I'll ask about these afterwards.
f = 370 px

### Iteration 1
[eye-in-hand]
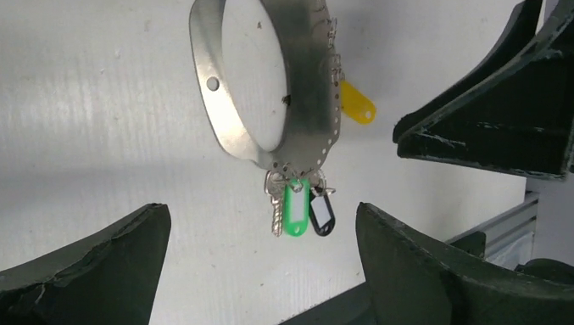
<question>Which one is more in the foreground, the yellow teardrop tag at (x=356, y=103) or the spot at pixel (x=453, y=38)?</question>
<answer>The yellow teardrop tag at (x=356, y=103).</answer>
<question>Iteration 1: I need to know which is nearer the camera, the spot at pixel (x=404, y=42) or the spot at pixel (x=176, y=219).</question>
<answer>The spot at pixel (x=176, y=219).</answer>
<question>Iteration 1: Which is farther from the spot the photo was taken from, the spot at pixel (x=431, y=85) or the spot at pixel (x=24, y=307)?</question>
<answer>The spot at pixel (x=431, y=85).</answer>

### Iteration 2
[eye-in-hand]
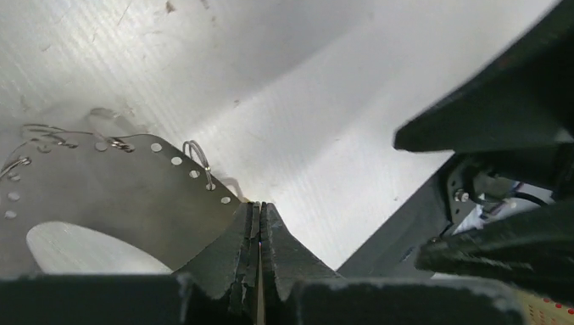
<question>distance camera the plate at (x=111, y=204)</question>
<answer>19.3 cm.</answer>
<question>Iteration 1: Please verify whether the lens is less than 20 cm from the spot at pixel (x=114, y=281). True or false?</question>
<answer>True.</answer>
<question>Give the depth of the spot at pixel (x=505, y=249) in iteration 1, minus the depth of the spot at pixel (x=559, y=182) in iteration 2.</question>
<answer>19.3 cm.</answer>

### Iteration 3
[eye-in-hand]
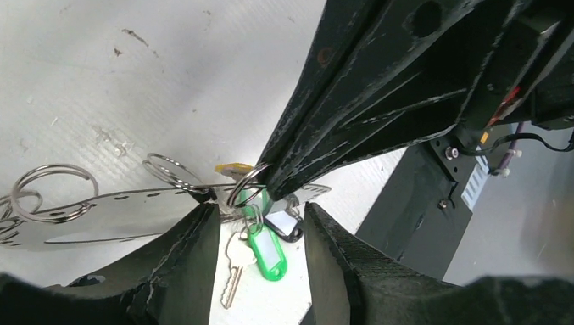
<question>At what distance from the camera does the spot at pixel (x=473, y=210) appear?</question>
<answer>43.1 cm.</answer>
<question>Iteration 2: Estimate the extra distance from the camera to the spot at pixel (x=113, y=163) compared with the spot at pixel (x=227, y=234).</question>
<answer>8.6 cm.</answer>
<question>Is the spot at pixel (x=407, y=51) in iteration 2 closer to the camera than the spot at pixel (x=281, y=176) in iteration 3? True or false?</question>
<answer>False.</answer>
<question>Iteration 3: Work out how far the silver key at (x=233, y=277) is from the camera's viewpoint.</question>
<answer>27.2 cm.</answer>
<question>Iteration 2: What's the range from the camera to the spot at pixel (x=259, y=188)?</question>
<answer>25.7 cm.</answer>
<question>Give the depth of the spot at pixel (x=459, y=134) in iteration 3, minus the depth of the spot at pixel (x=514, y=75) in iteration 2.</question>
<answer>25.3 cm.</answer>
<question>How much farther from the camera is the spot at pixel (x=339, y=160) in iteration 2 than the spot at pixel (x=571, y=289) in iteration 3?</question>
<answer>26.3 cm.</answer>
